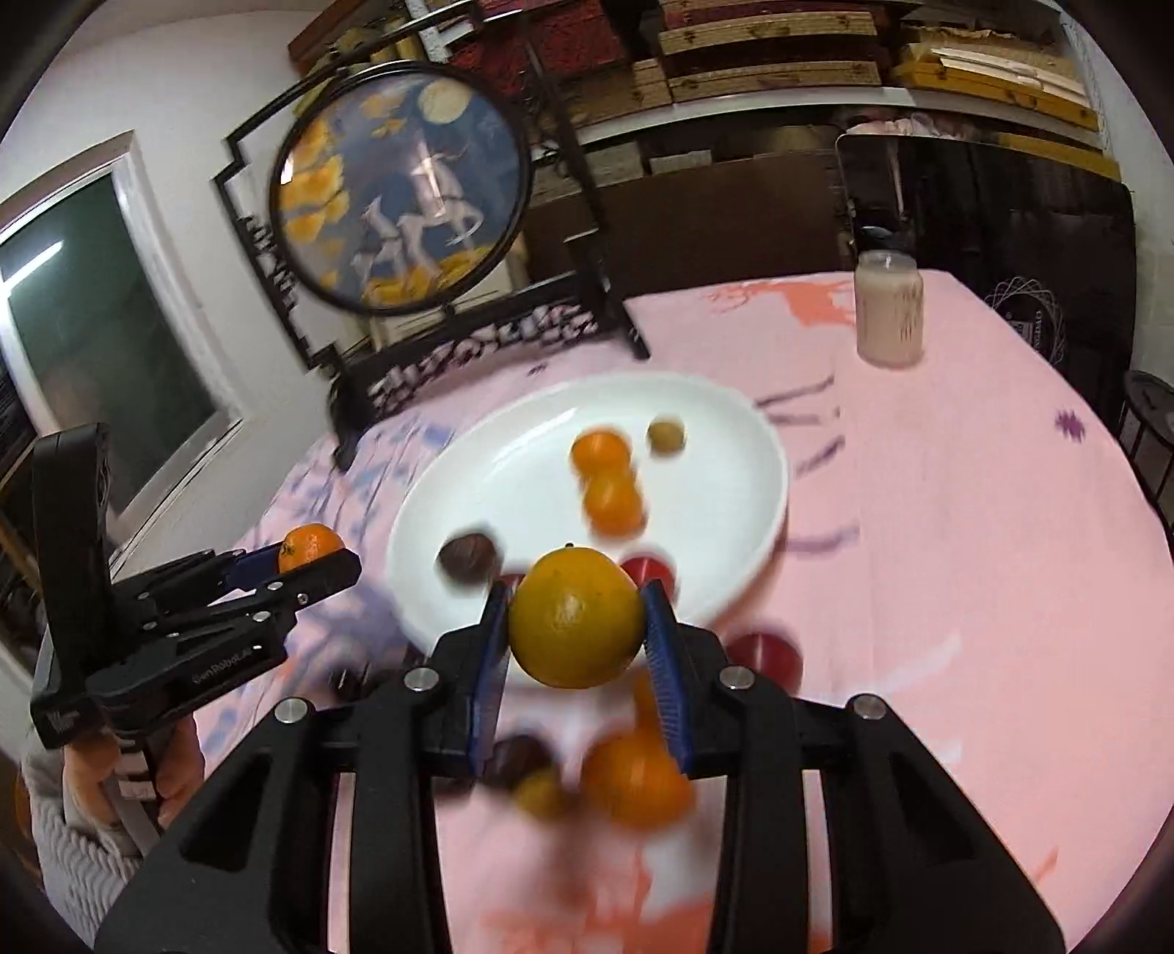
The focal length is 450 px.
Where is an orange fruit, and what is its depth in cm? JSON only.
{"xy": [577, 610], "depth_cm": 10.4}
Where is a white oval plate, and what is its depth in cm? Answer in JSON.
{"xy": [715, 501], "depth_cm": 26.1}
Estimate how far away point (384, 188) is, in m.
0.377
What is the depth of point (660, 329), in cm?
49.0
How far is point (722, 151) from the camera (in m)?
0.875
